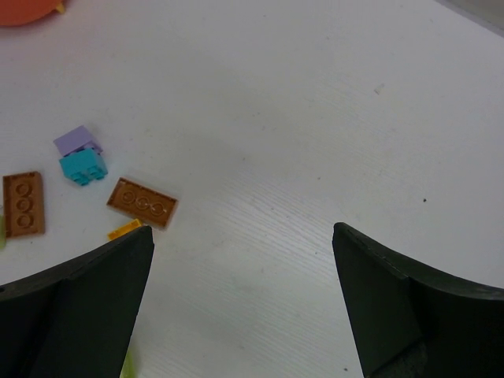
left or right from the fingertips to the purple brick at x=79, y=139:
left
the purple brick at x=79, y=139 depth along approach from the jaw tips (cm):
15.2
